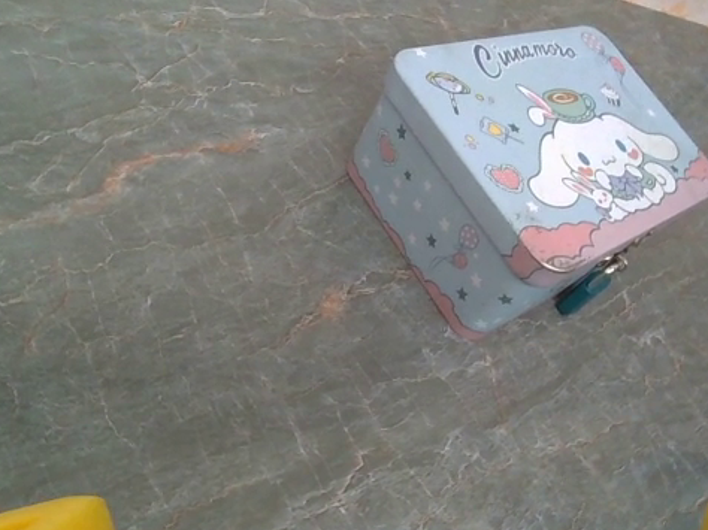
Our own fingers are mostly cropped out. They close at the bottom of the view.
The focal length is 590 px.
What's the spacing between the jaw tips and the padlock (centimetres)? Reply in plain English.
The distance from the fingertips to the padlock is 25.6 cm.

